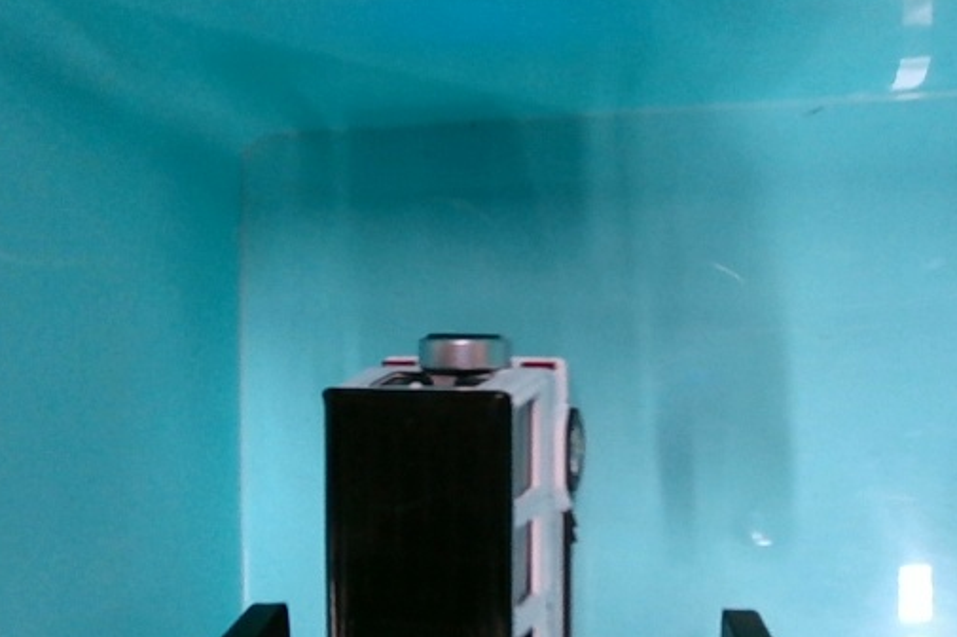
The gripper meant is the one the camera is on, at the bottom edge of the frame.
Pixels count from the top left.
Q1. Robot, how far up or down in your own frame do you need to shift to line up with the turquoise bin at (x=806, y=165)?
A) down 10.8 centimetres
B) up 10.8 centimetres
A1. B

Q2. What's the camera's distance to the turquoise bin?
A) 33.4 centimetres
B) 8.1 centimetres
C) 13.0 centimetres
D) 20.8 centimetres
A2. D

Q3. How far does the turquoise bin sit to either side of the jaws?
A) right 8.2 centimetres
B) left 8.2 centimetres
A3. A

